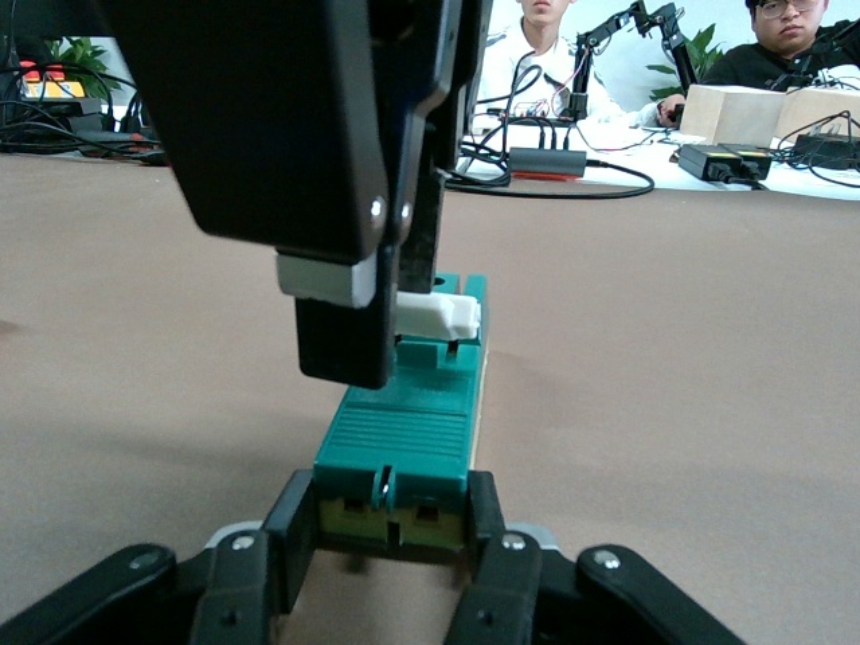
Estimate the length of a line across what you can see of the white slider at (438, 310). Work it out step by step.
Physical size ≈ 1.4 cm
Endpoints: (437, 337), (439, 293)
Size in the image = √((439 - 437)² + (337 - 293)²) = 44 px
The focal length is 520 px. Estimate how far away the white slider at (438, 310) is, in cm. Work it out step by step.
Distance from the camera = focal length · physical size / size in the image = 520 · 1.4 / 44 = 16.5 cm
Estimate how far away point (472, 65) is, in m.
0.145
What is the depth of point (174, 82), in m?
0.079
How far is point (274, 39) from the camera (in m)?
0.073
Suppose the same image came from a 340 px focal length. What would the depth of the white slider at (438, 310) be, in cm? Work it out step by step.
Distance from the camera = focal length · physical size / size in the image = 340 · 1.4 / 44 = 10.8 cm
